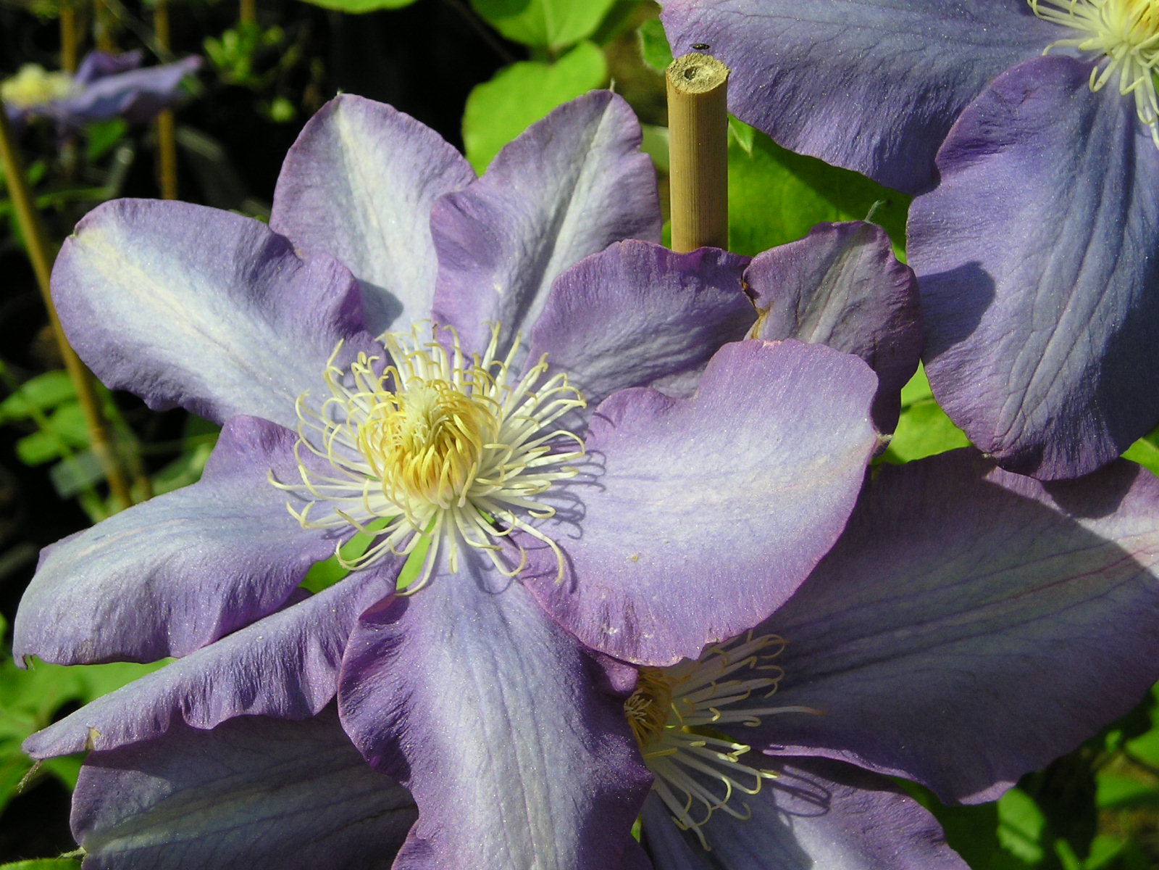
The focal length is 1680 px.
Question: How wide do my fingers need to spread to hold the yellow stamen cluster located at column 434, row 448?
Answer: Approx. 1.9 inches.

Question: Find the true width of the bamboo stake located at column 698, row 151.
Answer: Approx. 0.3 inches.

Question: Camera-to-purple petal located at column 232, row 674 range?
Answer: Approx. 9.4 inches.

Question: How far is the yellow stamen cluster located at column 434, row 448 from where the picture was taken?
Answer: Approx. 10.4 inches.

